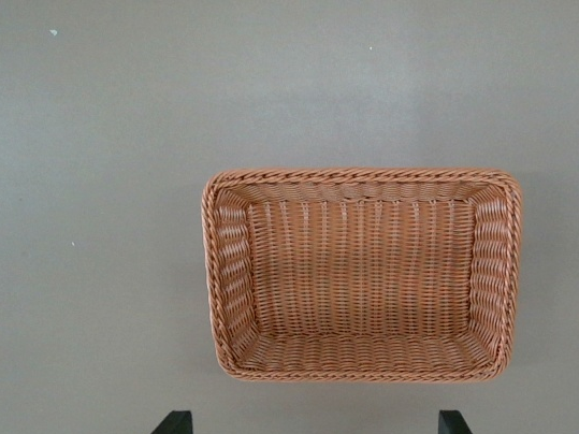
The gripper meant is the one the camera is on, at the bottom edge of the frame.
**Question:** How far forward until the jaws are level with the brown basket near (352,274)?
**Answer:** 0.355 m

**Question:** To aim at the brown basket near (352,274), where should the TCP go, across and up or down?
**Answer:** right by 0.022 m / up by 0.016 m

